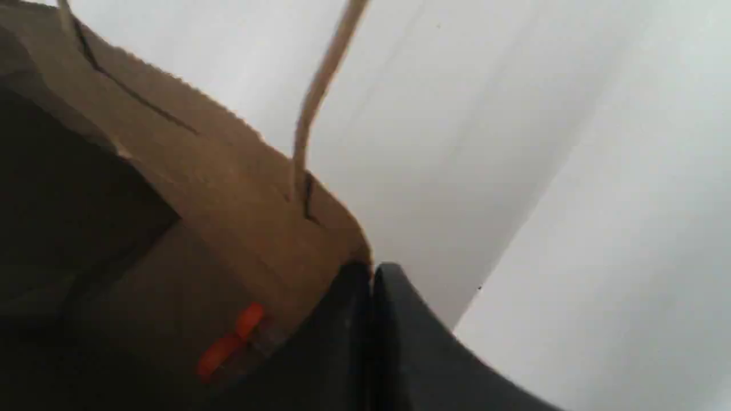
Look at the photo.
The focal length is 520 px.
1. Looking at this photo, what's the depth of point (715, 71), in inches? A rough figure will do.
Approximately 11 inches
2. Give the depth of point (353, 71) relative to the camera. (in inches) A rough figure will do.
Approximately 16 inches
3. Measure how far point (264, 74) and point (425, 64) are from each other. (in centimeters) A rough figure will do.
Approximately 15 centimeters
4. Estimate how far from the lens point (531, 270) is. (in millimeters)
Approximately 308 millimeters
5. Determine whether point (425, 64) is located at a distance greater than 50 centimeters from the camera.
No
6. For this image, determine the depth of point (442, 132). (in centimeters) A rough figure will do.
Approximately 36 centimeters
